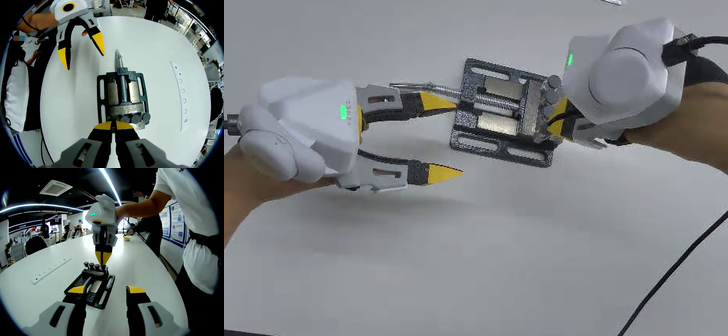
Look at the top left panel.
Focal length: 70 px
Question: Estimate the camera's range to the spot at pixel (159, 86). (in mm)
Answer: That's 207 mm.

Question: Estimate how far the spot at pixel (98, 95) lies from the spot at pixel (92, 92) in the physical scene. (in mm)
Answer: 22 mm or so.

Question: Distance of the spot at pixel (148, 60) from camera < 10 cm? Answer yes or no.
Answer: No

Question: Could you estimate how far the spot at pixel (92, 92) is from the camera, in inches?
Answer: Its depth is about 8.1 in.

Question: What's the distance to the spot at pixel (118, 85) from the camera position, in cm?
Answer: Looks like 18.5 cm.

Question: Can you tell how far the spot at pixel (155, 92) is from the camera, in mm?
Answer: Its depth is about 202 mm.

